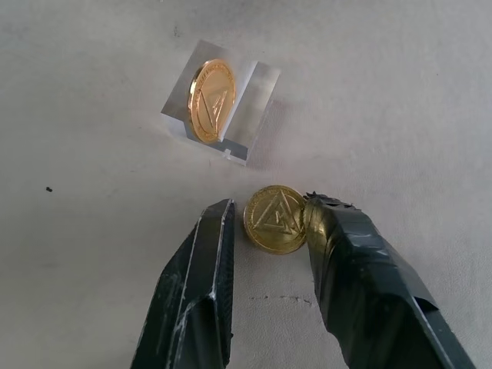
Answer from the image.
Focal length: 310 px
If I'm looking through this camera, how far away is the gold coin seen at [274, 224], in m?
0.097 metres
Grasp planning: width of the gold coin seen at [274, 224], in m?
0.018 metres
